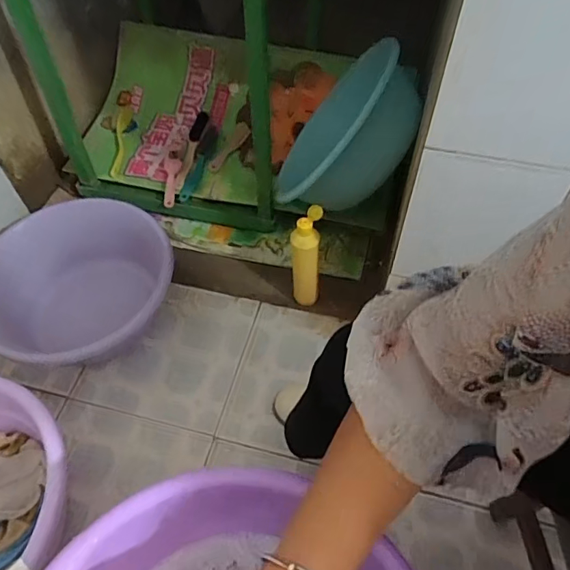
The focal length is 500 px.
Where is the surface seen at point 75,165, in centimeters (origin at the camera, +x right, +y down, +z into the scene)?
(-49.3, -28.1, 117.0)

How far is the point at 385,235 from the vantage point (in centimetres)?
108.6

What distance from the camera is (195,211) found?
1.133 metres

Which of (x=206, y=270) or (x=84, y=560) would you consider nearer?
(x=84, y=560)

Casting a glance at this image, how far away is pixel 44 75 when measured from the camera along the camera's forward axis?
1.028 metres

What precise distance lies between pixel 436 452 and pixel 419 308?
0.362 ft

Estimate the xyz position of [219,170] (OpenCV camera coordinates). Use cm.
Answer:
(-15.7, -27.3, 118.4)

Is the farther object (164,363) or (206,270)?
(206,270)

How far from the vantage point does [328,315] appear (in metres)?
1.009

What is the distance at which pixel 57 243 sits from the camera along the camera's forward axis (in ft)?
3.217

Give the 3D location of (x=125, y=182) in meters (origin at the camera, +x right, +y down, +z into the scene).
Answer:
(-0.376, -0.242, 1.170)

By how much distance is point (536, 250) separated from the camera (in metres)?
0.299

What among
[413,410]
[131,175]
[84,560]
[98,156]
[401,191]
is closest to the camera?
[413,410]

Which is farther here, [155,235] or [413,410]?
[155,235]

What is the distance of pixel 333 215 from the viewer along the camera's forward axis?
3.361ft

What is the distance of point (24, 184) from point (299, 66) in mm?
711

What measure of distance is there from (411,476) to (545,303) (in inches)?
6.52

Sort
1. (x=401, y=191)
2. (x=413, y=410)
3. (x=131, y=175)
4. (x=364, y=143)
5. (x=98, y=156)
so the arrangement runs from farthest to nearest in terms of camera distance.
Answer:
(x=98, y=156) > (x=131, y=175) > (x=401, y=191) > (x=364, y=143) > (x=413, y=410)

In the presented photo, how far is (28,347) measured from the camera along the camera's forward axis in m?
0.978

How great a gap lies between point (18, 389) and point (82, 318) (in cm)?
26.5

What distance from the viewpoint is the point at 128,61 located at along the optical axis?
1.237 metres

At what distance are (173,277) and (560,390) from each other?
87.8cm

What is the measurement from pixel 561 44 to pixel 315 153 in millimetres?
581
